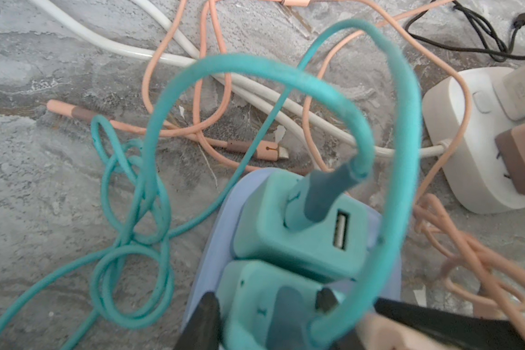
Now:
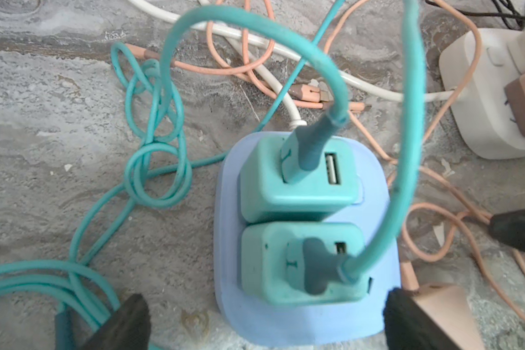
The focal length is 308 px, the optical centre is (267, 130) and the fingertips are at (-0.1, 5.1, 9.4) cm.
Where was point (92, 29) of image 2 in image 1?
[15, 79]
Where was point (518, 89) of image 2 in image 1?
[511, 143]
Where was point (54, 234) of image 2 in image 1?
out of view
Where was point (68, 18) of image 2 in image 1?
out of view
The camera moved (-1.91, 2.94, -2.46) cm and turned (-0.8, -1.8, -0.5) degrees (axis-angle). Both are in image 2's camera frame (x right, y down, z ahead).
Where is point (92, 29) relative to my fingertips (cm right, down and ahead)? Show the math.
Same point in image 1: (15, 79)
Lens distortion: small
Without the rotation = (15, 79) rotated by (0.8, 1.8, 0.5) degrees = (31, 74)
Disparity in x = 31 - 92 = -61 px
Pixels from centre = 31 - 267 = -236 px
Depth = (focal length · move right - pixels from centre · move ahead) / disparity = (308 · (-1.91) - (-236) · (-2.46)) / (-61) = (-588.28 - 580.56) / (-61) = -1168.84 / (-61) = 19.2 cm
Right of the camera ≈ -10.9 cm
Down from the camera ≈ -5.9 cm
From the fingertips = (right, down, depth) - fingertips = (-10.9, -5.9, 19.2) - (-0.1, 5.1, 9.4) = (-10.8, -11.0, 9.8) cm
If I closed now, would that point be between the fingertips? no
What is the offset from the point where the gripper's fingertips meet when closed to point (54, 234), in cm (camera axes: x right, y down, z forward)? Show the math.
Same point in image 1: out of view, so can't triangulate
Depth ≈ 15.4 cm
Right of the camera ≈ -10.6 cm
Down from the camera ≈ 4.9 cm
From the fingertips = (right, down, depth) - fingertips = (-10.6, 4.9, 15.4) - (-0.1, 5.1, 9.4) = (-10.5, -0.2, 6.0) cm
If I closed now, would that point be between the fingertips? no
